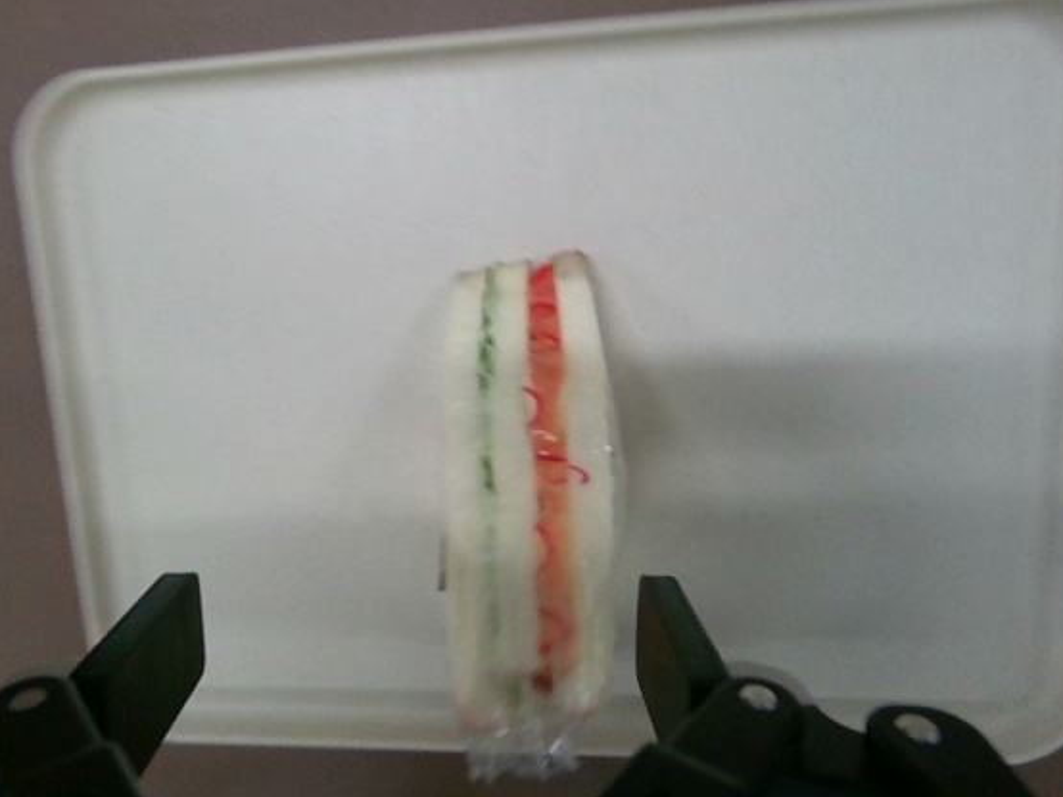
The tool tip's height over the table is 12.1 centimetres.
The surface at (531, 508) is 7.6 centimetres above the table.
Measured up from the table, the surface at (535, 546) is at 8.2 centimetres.
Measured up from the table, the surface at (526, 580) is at 8.6 centimetres.
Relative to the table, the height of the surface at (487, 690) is 9.6 centimetres.
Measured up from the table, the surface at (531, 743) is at 9.6 centimetres.
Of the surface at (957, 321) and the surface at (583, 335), the surface at (957, 321) is lower.
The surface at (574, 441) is 6.0 centimetres above the table.
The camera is 27.1 centimetres above the table.
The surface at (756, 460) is 0.0 centimetres above the table.
